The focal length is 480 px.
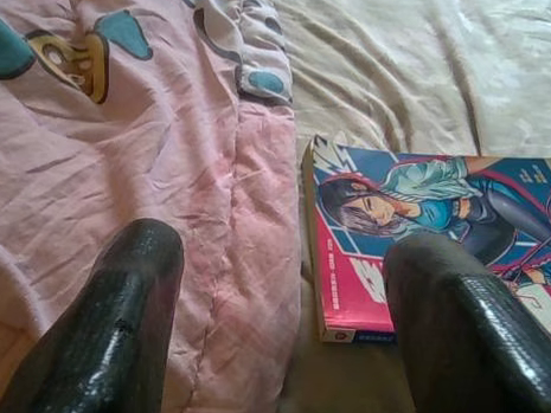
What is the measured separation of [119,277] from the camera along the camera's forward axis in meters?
0.07

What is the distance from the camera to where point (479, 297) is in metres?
0.07

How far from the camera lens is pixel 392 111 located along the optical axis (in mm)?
426

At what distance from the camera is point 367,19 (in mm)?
532

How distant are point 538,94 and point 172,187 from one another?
390mm

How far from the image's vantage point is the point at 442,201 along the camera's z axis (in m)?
0.34

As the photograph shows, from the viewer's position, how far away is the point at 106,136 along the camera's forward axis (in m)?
0.30

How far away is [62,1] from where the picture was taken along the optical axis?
363 millimetres

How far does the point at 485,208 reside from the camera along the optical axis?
0.34 metres

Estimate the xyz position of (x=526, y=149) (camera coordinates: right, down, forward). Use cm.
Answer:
(21.4, -4.8, 41.9)

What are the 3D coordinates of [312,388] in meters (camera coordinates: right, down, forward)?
(0.021, 0.103, 0.268)

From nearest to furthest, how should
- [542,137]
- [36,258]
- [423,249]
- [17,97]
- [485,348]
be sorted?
[485,348] → [423,249] → [36,258] → [17,97] → [542,137]

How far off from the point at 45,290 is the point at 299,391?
0.15 metres

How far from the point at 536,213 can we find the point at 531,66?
0.832 ft

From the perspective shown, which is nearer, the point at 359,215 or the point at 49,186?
the point at 49,186

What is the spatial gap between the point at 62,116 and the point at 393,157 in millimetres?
232

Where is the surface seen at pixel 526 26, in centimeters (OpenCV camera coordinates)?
(30.0, -21.5, 59.1)

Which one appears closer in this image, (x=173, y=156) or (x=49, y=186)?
(x=49, y=186)

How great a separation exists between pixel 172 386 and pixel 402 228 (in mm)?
174

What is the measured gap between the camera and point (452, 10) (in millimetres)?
589

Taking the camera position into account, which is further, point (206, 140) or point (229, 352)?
point (206, 140)

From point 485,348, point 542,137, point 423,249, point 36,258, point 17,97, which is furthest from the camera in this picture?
point 542,137

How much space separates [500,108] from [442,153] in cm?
11.0
